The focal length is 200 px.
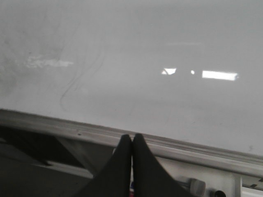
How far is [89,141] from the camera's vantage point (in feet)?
0.704

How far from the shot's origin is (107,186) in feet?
0.214

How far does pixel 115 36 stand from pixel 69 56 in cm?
5.4

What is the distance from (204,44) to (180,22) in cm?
2.9

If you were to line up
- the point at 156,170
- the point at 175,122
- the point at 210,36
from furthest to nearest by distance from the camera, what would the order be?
the point at 175,122
the point at 210,36
the point at 156,170

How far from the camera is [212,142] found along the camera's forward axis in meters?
0.188

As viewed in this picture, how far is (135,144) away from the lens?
97mm

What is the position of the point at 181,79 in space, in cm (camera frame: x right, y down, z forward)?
(4.5, -1.3, 18.5)

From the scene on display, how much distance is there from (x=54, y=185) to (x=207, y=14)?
110.5cm

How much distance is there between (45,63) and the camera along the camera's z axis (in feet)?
0.708

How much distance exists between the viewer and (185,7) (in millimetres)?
173

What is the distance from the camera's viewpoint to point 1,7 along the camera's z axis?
0.215 m

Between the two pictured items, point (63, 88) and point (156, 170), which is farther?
point (63, 88)

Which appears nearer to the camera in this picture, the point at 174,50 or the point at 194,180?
the point at 174,50

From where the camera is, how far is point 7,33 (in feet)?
0.722

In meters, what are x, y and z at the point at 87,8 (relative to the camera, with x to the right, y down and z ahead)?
(-0.044, -0.083, 0.194)

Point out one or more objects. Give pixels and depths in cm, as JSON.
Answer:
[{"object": "rail", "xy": [62, 125], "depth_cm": 22.1}]

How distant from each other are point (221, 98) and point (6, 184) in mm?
1232
